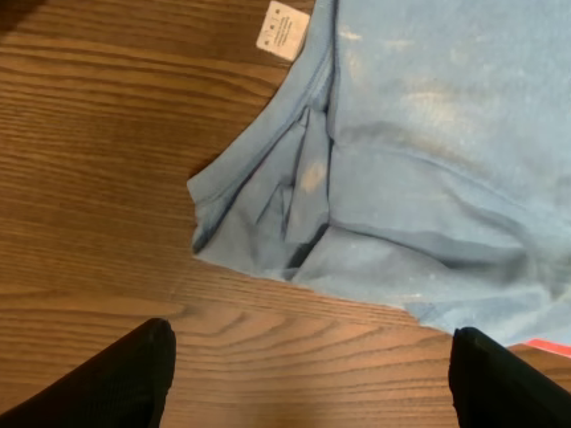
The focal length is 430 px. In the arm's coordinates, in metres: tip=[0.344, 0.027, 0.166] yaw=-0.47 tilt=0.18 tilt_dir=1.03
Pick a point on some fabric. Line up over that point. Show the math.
Fabric: pixel (474, 176)
Going straight down, the gripper lands at: (311, 167)
Error right in the image: about 0.102 m
Error up in the image: about -0.006 m
Image right, in the arm's axes = (cos(yaw), sin(yaw)) = (cos(-0.47), sin(-0.47)) = (0.892, -0.453)
Image up, in the arm's axes = (-sin(yaw), cos(yaw)) = (0.453, 0.892)
Move = error right * image right + error up * image up = 0.102 * (0.892, -0.453) + (-0.006) * (0.453, 0.892) = (0.088, -0.052) m
New position = tip + move = (0.344, 0.027) + (0.088, -0.052) = (0.432, -0.025) m
Distance to move = sqrt(0.088^2 + (-0.052)^2) = 0.102 m
Lined up before the move (within 0.02 m)? 0.102 >= 0.02, so no
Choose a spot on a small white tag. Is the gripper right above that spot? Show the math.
Small white tag: pixel (282, 29)
Going straight down, the gripper lands at: (311, 167)
Error right in the image: about -0.015 m
Error up in the image: about 0.079 m
Image right, in the arm's axes = (cos(yaw), sin(yaw)) = (cos(-0.47), sin(-0.47)) = (0.892, -0.453)
Image up, in the arm's axes = (-sin(yaw), cos(yaw)) = (0.453, 0.892)
Move = error right * image right + error up * image up = -0.015 * (0.892, -0.453) + 0.079 * (0.453, 0.892) = (0.022, 0.077) m
New position = tip + move = (0.344, 0.027) + (0.022, 0.077) = (0.366, 0.104) m
Distance to move = sqrt(0.022^2 + 0.077^2) = 0.080 m
Lined up (within 0.02 m)? 0.080 >= 0.02, so no
